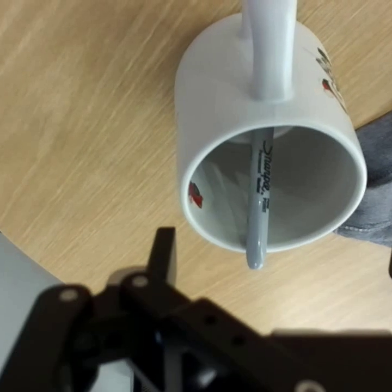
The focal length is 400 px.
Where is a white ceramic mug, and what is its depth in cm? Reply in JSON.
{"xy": [226, 103], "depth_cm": 17.1}
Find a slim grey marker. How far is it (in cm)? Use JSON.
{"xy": [258, 202], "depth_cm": 20.8}
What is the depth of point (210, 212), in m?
0.213
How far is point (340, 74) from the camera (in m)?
0.259
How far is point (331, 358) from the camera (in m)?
0.088
